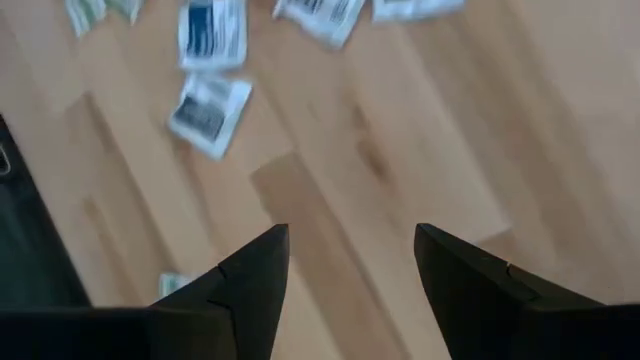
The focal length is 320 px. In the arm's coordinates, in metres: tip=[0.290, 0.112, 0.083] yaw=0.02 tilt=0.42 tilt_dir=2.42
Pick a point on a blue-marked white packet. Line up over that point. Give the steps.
Blue-marked white packet: pixel (212, 25)
Going straight down, the gripper lands at: (391, 197)
Gap right in the picture ≈ -0.120 m
Gap up in the picture ≈ 0.112 m
Picture right, in the arm's axes = (cos(yaw), sin(yaw)) = (cos(0.02), sin(0.02)) = (1.000, 0.020)
Picture up, in the arm's axes = (-sin(yaw), cos(yaw)) = (-0.020, 1.000)
Move = gap right · picture right + gap up · picture up = -0.120 · (1.000, 0.020) + 0.112 · (-0.020, 1.000) = (-0.122, 0.110) m
New position = tip + move = (0.290, 0.112) + (-0.122, 0.110) = (0.168, 0.222) m
Distance to move = √((-0.122)² + 0.110²) = 0.164 m
Lined up already (within 0.02 m)? 0.164 ≥ 0.02, so no
